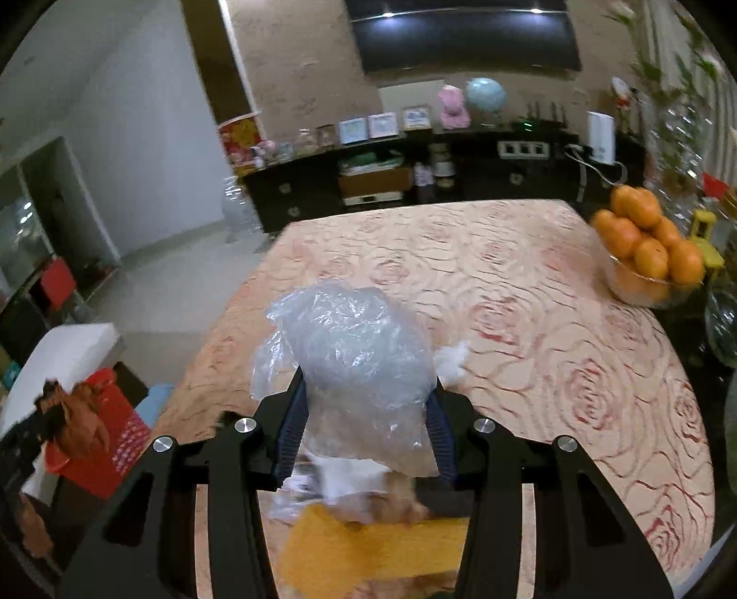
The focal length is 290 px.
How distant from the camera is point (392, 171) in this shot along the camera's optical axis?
127.7cm

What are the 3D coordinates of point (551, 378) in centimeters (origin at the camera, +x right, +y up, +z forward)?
(17.7, -7.6, 23.0)

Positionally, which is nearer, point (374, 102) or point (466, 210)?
point (466, 210)

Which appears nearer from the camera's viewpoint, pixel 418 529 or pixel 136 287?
pixel 418 529

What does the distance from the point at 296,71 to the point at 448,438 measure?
190.4 centimetres

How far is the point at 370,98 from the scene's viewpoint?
4.463 feet

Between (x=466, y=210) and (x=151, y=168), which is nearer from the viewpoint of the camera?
(x=466, y=210)

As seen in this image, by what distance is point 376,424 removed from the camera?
0.374ft

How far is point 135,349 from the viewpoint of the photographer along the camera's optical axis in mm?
1167

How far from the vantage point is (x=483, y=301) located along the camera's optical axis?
332 mm

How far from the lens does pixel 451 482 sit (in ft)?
0.21

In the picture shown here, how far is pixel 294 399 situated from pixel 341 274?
14.13 inches

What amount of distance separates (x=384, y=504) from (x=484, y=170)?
4.088ft

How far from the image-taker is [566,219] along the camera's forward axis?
0.44m

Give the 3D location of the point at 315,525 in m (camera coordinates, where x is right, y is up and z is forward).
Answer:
(-0.034, -0.146, 0.142)

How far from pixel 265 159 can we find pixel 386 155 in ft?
2.16

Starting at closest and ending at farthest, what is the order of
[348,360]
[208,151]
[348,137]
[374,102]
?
[348,360] < [348,137] < [374,102] < [208,151]

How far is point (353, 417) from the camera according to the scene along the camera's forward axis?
0.12 metres

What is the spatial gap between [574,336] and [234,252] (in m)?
1.83

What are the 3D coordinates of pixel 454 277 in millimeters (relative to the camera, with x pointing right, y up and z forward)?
(116, 30, 379)

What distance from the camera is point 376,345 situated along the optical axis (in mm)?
112

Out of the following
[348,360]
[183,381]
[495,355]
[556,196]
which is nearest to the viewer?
[348,360]

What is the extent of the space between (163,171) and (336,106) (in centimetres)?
164.5
